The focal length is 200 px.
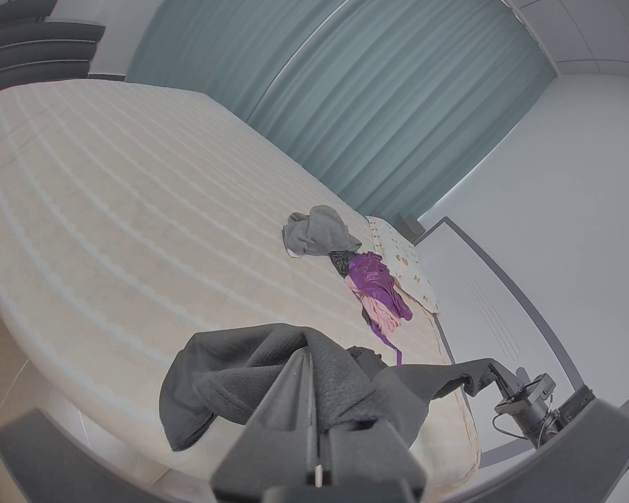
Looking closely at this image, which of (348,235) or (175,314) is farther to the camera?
(348,235)

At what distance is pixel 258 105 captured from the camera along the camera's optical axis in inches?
53.35

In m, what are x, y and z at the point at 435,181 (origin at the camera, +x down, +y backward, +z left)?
(-0.613, -1.543, -1.055)

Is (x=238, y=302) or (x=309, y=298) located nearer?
(x=238, y=302)

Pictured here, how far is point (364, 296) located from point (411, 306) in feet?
1.32

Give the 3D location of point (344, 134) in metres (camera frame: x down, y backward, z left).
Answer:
(-0.907, -1.425, -0.231)

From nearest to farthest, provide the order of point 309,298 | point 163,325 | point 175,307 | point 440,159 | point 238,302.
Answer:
point 163,325 → point 175,307 → point 238,302 → point 309,298 → point 440,159

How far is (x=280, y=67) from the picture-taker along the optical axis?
1.19m

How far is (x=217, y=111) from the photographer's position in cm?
99.4

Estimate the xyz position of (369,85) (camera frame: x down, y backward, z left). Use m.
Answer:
(-1.223, -1.200, -0.399)

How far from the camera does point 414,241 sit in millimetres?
1526

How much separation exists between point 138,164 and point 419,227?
5.841ft

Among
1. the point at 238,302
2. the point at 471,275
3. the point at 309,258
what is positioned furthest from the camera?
the point at 471,275

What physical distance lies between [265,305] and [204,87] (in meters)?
1.93

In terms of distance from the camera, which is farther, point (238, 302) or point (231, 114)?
point (231, 114)

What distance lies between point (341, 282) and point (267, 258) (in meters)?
0.26

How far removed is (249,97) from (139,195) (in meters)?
1.49

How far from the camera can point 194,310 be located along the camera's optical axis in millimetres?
284

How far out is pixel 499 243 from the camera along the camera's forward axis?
87.5 cm

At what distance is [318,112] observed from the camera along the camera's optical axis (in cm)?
135.7

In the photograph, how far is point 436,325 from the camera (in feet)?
3.04

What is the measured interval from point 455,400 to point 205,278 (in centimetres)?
93.6

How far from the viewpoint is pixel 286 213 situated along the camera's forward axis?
69.2cm
